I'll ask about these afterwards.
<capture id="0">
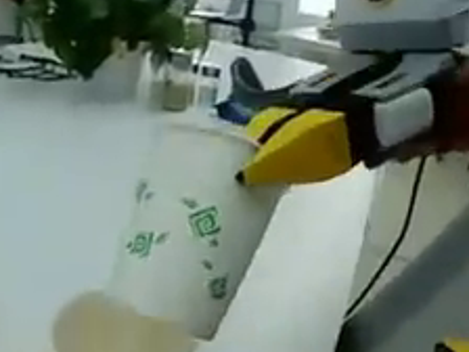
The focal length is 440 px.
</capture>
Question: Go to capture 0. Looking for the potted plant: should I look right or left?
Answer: left

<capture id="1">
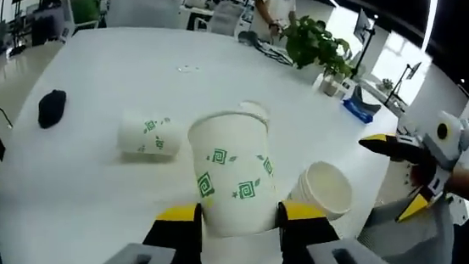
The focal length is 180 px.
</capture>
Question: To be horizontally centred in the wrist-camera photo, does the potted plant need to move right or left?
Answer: left

